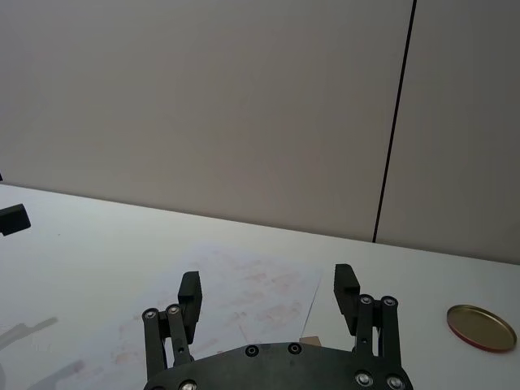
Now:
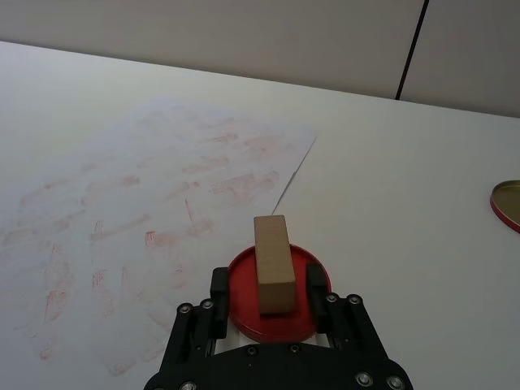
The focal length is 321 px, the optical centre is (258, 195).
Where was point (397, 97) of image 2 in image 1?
[374, 240]
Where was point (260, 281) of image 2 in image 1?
hidden
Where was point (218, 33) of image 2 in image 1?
[242, 196]
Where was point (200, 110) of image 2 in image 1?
[234, 254]
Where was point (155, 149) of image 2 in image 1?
[208, 287]
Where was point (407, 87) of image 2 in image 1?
[380, 231]
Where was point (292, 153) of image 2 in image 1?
[307, 287]
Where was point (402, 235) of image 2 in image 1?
hidden
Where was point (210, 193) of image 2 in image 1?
[256, 321]
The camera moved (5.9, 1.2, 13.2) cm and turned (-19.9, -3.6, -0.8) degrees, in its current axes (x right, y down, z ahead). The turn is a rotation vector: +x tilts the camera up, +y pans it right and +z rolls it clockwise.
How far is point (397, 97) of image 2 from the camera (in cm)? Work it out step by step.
Match in image 1: (374, 240)
Lens distortion: small
Corrected for the turn = (374, 240) rotated by (19.9, 3.6, 0.8) degrees = (399, 129)
Disparity in y = 129 − 97 = 32 px
Pixels from centre = 129 − 195 = -66 px
Depth = (focal length × move down − pixels from centre × move ahead) ÷ disparity = (321 × 1.2 − (-66) × 13.2) ÷ 32 = (385.2 − (-871.2)) ÷ 32 = 1256.4 ÷ 32 = 39.3 cm
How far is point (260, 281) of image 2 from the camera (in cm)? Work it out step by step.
Match in image 1: hidden, so can't triangulate
Estimated depth ≈ 16.1 cm
